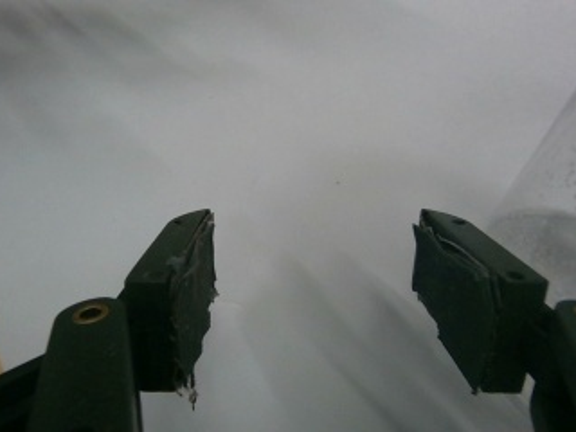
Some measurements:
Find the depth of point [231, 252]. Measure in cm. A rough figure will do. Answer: 13
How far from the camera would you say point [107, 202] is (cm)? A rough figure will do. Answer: 15
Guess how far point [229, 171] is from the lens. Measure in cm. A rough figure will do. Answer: 15
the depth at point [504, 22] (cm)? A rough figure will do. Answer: 21
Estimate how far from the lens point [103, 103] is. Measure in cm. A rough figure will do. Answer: 18
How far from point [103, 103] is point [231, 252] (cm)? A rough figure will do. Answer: 11
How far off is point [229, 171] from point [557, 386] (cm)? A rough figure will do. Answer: 12
